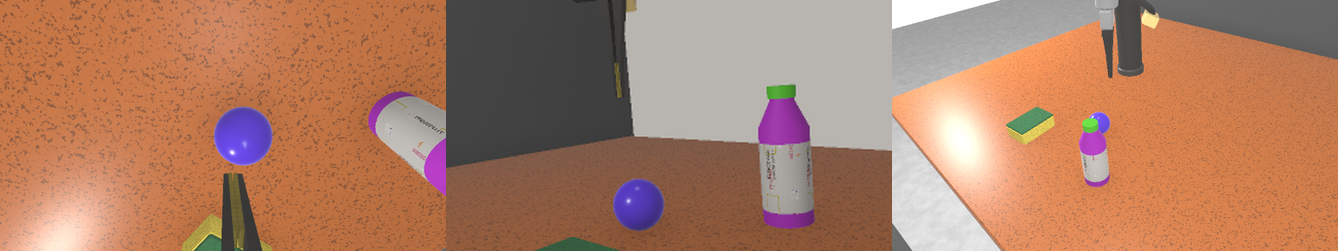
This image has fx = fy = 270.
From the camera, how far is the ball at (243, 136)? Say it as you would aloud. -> twenty-four centimetres
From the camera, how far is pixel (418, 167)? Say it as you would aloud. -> twenty-two centimetres
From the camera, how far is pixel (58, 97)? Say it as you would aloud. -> twenty-eight centimetres
